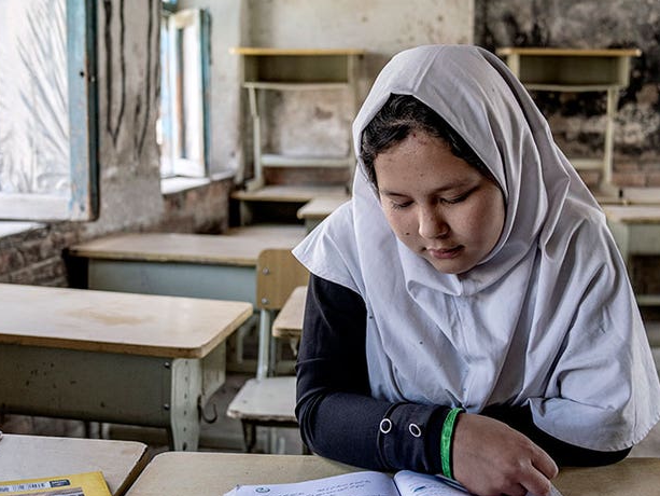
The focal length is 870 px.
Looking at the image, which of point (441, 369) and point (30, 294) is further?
point (30, 294)

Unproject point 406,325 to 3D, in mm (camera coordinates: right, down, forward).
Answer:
(105, 104, 1175)

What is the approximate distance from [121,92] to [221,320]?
160 cm

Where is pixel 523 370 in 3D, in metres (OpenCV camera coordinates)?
(0.27, 0.17, 1.18)

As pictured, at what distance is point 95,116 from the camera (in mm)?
3246

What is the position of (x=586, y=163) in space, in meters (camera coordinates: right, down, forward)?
(1.52, -0.50, 5.03)

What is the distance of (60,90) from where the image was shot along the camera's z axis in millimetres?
3187

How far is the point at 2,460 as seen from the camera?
1216 mm

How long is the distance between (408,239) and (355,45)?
14.4 ft

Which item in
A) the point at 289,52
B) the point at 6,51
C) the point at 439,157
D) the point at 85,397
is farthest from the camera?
the point at 289,52

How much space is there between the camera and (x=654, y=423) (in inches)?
45.9

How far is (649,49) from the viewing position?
16.8ft

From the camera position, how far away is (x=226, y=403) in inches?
146

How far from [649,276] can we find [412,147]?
460 cm

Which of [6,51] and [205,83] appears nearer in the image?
[6,51]

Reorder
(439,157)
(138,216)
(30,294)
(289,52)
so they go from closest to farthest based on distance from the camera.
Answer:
(439,157) < (30,294) < (138,216) < (289,52)

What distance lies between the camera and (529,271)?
115 centimetres

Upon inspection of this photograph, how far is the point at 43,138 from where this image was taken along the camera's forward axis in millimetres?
3235

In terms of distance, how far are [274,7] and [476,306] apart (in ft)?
14.9

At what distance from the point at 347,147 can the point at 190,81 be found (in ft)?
3.36

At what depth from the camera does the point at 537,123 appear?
122 centimetres

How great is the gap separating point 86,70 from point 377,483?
8.11 feet
